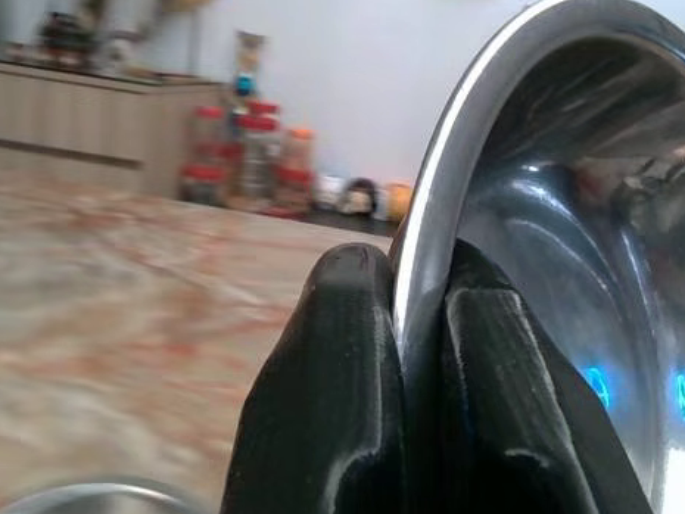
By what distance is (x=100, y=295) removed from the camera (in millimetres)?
635

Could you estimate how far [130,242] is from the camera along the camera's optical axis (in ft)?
2.690

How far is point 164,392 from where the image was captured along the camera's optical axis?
485mm

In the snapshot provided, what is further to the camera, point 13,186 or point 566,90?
point 13,186

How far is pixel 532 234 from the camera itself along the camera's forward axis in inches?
6.07

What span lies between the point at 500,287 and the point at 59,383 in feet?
1.564

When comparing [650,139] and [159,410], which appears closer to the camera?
[650,139]

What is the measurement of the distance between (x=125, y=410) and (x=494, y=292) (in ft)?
1.434

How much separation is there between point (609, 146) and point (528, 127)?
33mm

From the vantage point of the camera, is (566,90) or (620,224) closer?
(566,90)

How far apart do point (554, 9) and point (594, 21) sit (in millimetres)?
12

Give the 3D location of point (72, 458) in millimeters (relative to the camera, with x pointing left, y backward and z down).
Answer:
(176, -398, 132)

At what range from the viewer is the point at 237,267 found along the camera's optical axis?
788mm

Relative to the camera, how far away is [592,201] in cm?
16.2

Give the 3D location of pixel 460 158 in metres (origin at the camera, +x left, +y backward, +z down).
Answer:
(-0.016, -0.081, -0.013)

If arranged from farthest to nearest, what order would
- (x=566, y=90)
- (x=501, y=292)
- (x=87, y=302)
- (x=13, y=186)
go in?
(x=13, y=186)
(x=87, y=302)
(x=566, y=90)
(x=501, y=292)

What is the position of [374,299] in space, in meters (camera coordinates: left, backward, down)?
(-0.004, -0.071, 0.005)

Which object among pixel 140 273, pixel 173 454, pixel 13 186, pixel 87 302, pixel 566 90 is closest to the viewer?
pixel 566 90

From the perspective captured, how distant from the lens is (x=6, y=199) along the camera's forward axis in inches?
35.79

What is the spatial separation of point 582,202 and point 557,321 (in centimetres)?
3.4

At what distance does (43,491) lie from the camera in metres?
0.308

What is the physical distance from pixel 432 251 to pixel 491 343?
15 mm

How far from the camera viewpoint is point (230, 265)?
0.790 meters
